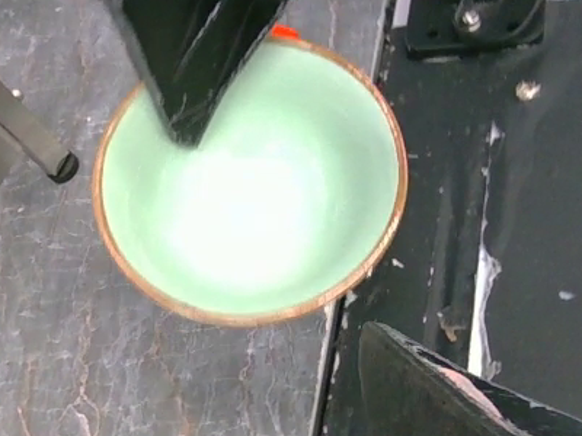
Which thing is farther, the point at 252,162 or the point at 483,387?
the point at 252,162

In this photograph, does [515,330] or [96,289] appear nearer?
[515,330]

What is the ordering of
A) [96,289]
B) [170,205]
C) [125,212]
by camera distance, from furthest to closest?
[96,289] > [170,205] > [125,212]

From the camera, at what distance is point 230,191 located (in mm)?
279

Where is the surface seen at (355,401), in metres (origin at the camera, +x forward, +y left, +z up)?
(0.297, -0.029, -0.086)

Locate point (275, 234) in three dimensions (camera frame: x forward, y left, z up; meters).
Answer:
(0.269, 0.008, -0.007)

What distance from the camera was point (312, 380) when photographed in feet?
1.004

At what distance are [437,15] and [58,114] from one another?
26.0 centimetres

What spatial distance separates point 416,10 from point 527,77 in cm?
7.7

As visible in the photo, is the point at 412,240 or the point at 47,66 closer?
the point at 412,240

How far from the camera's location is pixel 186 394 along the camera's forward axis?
12.52 inches

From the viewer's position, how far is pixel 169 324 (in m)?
0.340

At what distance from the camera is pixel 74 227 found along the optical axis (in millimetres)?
390

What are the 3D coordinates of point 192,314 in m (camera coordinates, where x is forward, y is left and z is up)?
(0.227, 0.037, -0.036)

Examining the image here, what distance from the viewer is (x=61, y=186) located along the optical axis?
410 millimetres

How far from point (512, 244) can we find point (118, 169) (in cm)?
18.4

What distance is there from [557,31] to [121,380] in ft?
0.971

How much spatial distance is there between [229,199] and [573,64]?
0.194 m

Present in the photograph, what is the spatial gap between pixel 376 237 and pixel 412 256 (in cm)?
9.3

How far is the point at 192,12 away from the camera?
0.773 ft

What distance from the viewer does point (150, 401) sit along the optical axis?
32.1cm

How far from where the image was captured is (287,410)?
302mm

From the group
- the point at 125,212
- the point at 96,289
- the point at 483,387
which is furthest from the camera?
the point at 96,289
